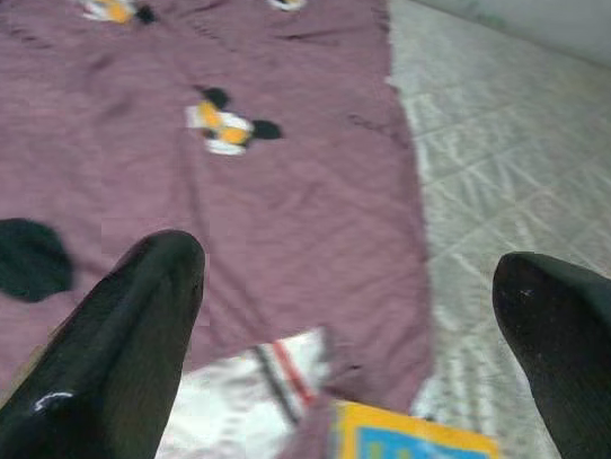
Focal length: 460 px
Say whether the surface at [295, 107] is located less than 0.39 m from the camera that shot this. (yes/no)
No.
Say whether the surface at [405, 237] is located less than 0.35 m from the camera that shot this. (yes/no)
No.
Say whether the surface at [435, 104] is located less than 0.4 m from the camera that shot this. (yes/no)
No.
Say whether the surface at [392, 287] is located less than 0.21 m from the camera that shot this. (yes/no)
No.
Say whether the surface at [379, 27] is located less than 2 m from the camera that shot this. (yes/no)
Yes.
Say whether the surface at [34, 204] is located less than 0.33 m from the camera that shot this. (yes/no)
No.
